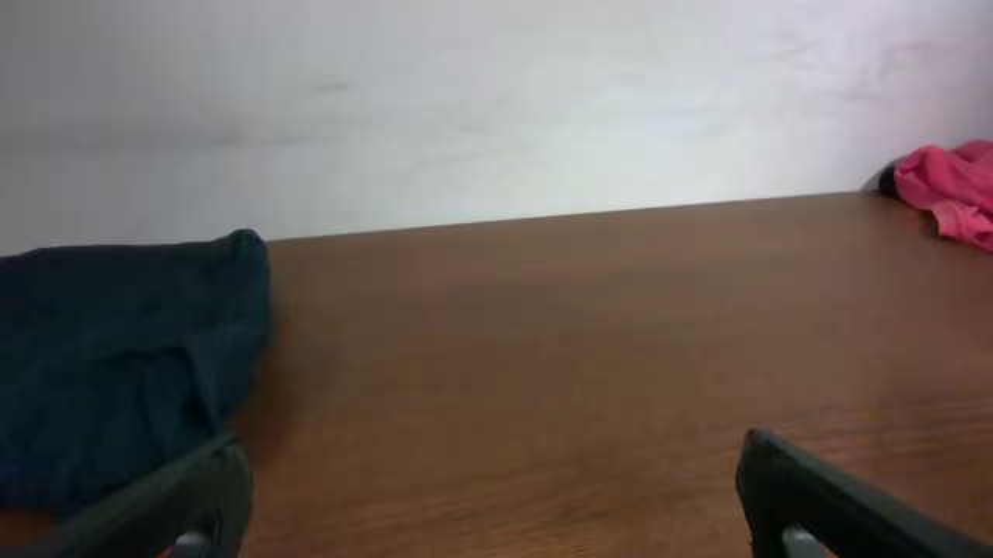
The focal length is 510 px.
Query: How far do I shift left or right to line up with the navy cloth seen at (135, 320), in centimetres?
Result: 27.0 cm left.
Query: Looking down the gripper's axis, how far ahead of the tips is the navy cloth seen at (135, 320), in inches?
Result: The navy cloth seen at (135, 320): 9.8 in.
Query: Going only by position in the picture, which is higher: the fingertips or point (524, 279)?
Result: Point (524, 279) is higher in the picture.
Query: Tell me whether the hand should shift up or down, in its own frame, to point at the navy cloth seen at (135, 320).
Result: Go down.
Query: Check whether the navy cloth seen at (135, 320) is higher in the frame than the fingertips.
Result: Yes.
